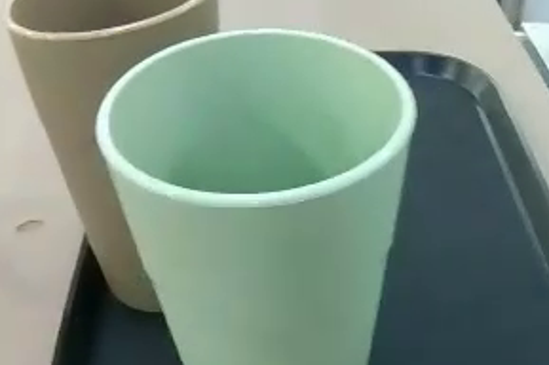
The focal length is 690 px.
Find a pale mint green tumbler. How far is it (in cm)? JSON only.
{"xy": [255, 147], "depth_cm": 23.7}
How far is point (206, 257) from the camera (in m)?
0.17
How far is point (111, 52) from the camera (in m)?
0.22
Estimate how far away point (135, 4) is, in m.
0.28
